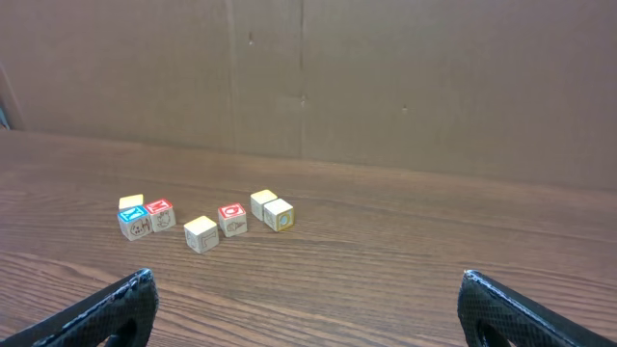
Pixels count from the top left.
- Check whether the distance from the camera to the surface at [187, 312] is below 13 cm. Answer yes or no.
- no
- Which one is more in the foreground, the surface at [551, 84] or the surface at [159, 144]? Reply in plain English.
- Of the surface at [551, 84] and the surface at [159, 144], the shallower in depth is the surface at [551, 84].
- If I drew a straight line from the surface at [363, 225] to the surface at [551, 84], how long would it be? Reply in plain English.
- The vector from the surface at [363, 225] to the surface at [551, 84] has a length of 38.7 cm.
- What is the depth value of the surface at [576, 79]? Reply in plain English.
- The distance between the lens and the surface at [576, 79] is 48.9 cm.
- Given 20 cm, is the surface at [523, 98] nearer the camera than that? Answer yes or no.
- no
